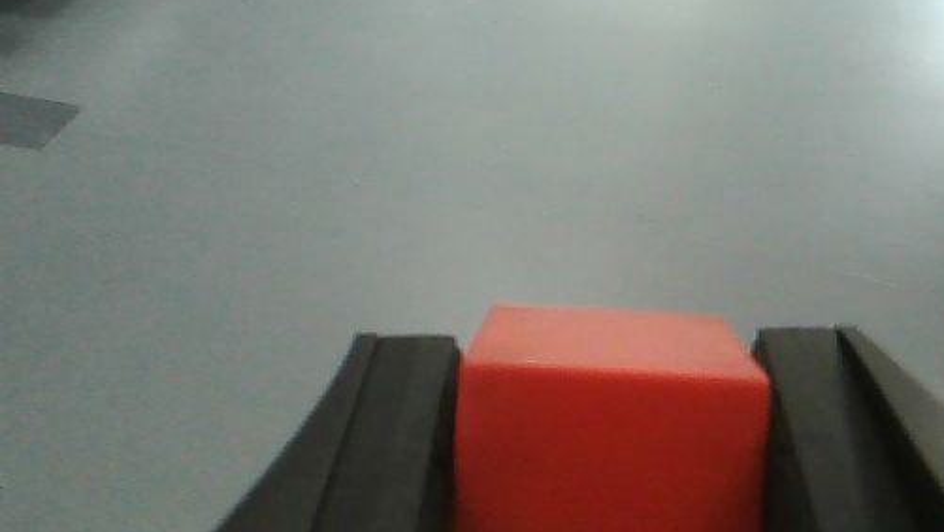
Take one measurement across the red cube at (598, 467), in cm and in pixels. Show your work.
Real size ~ 3.3 cm
Edges: (455, 465), (763, 470)
Apparent size = sqrt((763 - 455)**2 + (470 - 465)**2) = 308 px
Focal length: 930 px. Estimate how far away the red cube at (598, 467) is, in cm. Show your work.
Depth = focal length * real size / apparent size = 930 * 3.3 / 308 = 10.0 cm
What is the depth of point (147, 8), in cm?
215.0
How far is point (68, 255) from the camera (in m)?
1.544
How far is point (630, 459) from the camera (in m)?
0.100
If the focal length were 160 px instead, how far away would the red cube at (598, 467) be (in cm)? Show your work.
Depth = focal length * real size / apparent size = 160 * 3.3 / 308 = 1.7 cm
